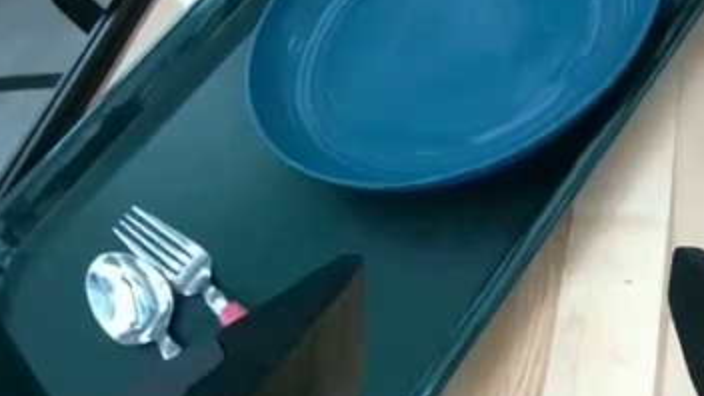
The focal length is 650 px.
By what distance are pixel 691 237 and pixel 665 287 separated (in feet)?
0.085

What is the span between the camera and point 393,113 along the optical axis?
374 millimetres

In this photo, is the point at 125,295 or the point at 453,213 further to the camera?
the point at 125,295

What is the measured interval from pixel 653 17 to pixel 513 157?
0.095m

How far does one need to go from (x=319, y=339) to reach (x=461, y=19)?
33.4cm

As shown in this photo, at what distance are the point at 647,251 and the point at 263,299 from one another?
0.660 ft

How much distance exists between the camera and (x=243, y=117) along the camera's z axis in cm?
45.1

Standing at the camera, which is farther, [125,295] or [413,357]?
[125,295]

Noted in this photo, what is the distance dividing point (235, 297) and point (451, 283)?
129mm

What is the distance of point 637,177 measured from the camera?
28.9cm

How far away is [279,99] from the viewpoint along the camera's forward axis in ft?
1.293

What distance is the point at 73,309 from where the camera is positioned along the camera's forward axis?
1.427ft

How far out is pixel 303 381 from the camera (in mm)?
79

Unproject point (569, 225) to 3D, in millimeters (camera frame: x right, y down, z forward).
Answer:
(102, 13, 295)

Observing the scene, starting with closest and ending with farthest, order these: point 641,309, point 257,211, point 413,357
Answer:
1. point 641,309
2. point 413,357
3. point 257,211

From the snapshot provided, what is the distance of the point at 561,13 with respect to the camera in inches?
13.64

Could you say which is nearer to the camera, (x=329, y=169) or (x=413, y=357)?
(x=413, y=357)

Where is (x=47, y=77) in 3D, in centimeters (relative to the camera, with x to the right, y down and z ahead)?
(-110.1, -44.8, 254.6)

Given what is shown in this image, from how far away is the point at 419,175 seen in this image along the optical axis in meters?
0.329

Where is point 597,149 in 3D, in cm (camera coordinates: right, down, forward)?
(11.2, -2.2, 28.2)

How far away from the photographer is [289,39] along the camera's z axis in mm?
417

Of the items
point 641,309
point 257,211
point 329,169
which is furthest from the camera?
point 257,211

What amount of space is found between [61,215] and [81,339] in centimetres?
11.4
